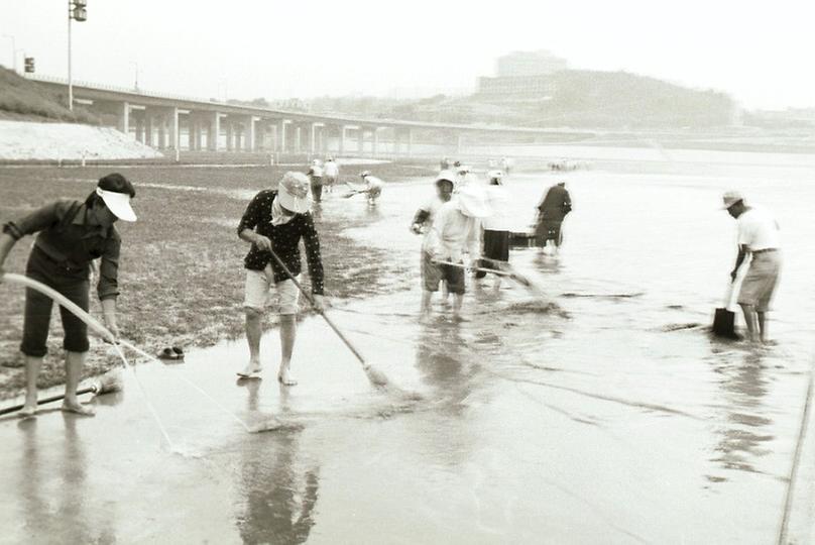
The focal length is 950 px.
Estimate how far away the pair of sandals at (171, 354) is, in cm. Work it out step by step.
Endpoints: (158, 354), (184, 354)
Actual size ~ 25.5 cm
Size in the image = 184 - 158 = 26 px
Depth = focal length * actual size / size in the image = 950 * 25.5 / 26 = 931.7 cm
